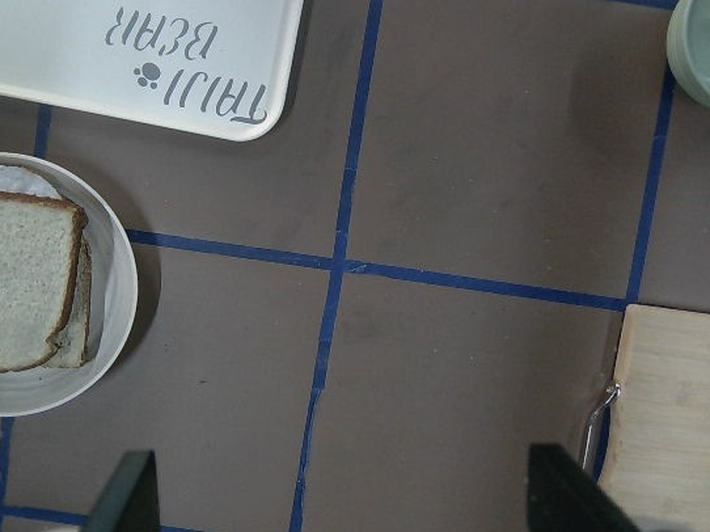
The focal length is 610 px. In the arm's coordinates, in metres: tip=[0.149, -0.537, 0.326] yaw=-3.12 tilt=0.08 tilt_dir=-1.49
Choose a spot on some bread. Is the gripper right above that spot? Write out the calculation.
Bread: at (0, 250)
Where the gripper would land: (313, 309)
Gap right in the image ~ -0.232 m
Gap up in the image ~ 0.053 m
Image right, in the arm's axes = (cos(yaw), sin(yaw)) = (cos(-3.12), sin(-3.12)) = (-1.000, -0.022)
Image up, in the arm's axes = (-sin(yaw), cos(yaw)) = (0.022, -1.000)
Move = gap right * image right + gap up * image up = -0.232 * (-1.000, -0.022) + 0.053 * (0.022, -1.000) = (0.233, -0.048) m
Goal = tip + move = (0.149, -0.537) + (0.233, -0.048) = (0.382, -0.585) m
Distance to move = sqrt(0.233**2 + (-0.048)**2) = 0.238 m
Lined up (within 0.02 m)? 0.238 >= 0.02, so no
